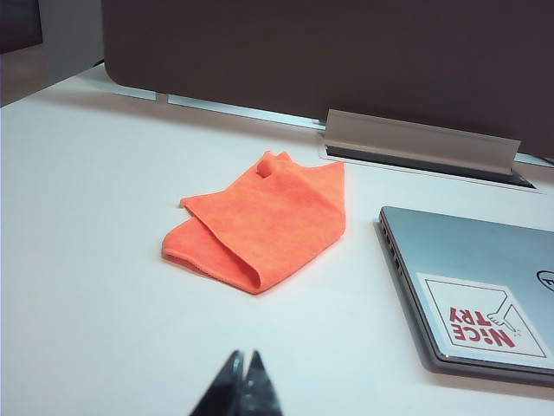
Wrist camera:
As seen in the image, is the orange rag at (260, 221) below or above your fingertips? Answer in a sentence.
The orange rag at (260, 221) appears above the fingertips in the image.
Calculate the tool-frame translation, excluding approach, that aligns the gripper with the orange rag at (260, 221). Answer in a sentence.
Go 1.9 cm to the left and 14.1 cm down.
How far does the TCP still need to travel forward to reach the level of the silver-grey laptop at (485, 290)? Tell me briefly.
21.9 cm from the fingertips.
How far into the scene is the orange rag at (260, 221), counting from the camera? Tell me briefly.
Looks like 42.9 cm.
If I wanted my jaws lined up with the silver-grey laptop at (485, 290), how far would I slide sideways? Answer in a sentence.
My estimate is 19.2 cm to the right.
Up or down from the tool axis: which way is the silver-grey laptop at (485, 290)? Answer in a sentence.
Shift down.
